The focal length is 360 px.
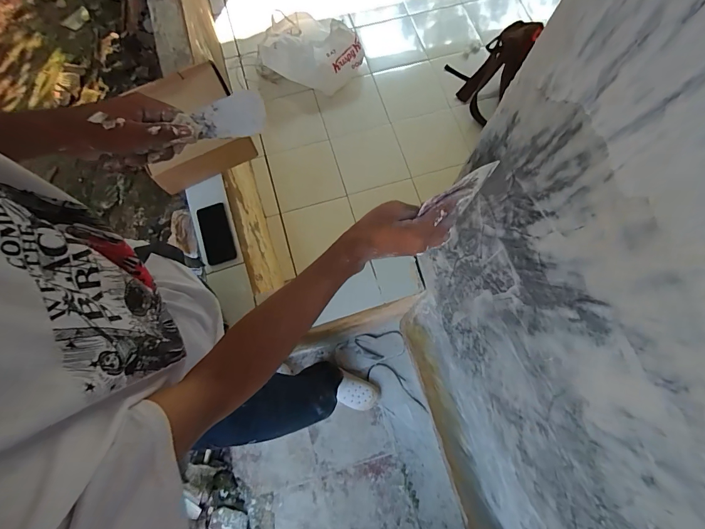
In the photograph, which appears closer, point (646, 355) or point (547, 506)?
point (646, 355)

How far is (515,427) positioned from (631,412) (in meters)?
0.315

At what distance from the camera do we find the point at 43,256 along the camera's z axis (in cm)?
27.8

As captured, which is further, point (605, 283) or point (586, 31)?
point (605, 283)

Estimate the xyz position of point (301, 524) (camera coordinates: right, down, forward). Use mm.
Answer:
(-184, 929, 1285)

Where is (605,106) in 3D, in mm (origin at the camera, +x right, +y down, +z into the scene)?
(192, -120, 273)

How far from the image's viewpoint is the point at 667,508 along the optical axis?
12.91 inches

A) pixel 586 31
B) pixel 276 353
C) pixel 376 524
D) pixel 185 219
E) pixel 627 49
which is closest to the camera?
pixel 627 49

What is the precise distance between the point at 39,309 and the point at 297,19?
1963 mm

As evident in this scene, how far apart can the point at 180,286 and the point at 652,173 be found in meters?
0.568

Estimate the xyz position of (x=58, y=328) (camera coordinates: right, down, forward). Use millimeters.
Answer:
(-206, 45, 252)

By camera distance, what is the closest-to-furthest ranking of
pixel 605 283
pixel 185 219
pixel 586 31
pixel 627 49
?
pixel 627 49 < pixel 586 31 < pixel 605 283 < pixel 185 219

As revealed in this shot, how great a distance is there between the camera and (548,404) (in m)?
0.482

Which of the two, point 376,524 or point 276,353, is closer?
point 276,353

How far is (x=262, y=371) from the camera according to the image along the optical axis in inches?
16.29

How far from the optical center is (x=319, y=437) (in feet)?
4.473

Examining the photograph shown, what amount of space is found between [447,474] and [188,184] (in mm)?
1285

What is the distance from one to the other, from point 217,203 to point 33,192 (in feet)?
2.071

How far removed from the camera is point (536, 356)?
0.475 m

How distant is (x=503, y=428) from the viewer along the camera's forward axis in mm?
668

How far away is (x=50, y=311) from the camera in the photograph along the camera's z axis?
9.94 inches

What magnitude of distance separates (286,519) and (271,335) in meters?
1.187

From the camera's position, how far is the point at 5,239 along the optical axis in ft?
0.826
